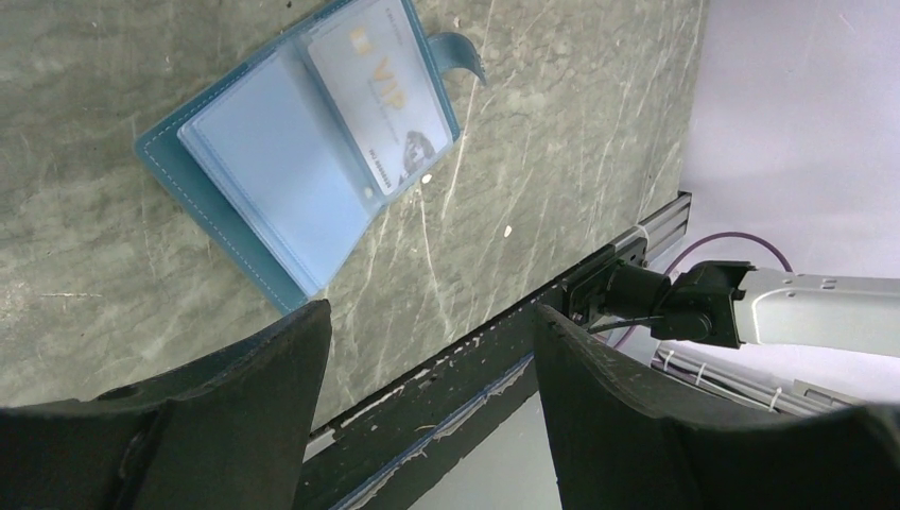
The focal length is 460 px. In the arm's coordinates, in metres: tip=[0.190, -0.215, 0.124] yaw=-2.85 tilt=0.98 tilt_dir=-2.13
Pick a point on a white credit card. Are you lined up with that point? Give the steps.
White credit card: pixel (364, 47)
Where the gripper would land if it went straight down: (288, 255)
Error right in the picture ≈ 0.054 m
Error up in the picture ≈ 0.091 m
Picture right, in the arm's axes = (cos(yaw), sin(yaw)) = (cos(-2.85), sin(-2.85)) = (-0.958, -0.287)
Picture up, in the arm's axes = (-sin(yaw), cos(yaw)) = (0.287, -0.958)
Move = error right × picture right + error up × picture up = 0.054 × (-0.958, -0.287) + 0.091 × (0.287, -0.958) = (-0.026, -0.103) m
Target = tip + move = (0.190, -0.215) + (-0.026, -0.103) = (0.164, -0.318) m
Distance to move = √((-0.026)² + (-0.103)²) = 0.106 m
Lined up (within 0.02 m)? 0.106 ≥ 0.02, so no
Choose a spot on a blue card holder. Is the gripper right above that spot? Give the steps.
Blue card holder: pixel (254, 153)
Where the gripper would land if it went straight down: (288, 255)
Error right in the picture ≈ -0.009 m
Error up in the picture ≈ 0.046 m
Picture right, in the arm's axes = (cos(yaw), sin(yaw)) = (cos(-2.85), sin(-2.85)) = (-0.958, -0.287)
Picture up, in the arm's axes = (-sin(yaw), cos(yaw)) = (0.287, -0.958)
Move = error right × picture right + error up × picture up = -0.009 × (-0.958, -0.287) + 0.046 × (0.287, -0.958) = (0.022, -0.041) m
Target = tip + move = (0.190, -0.215) + (0.022, -0.041) = (0.212, -0.256) m
Distance to move = √(0.022² + (-0.041)²) = 0.047 m
Lined up (within 0.02 m)? 0.047 ≥ 0.02, so no
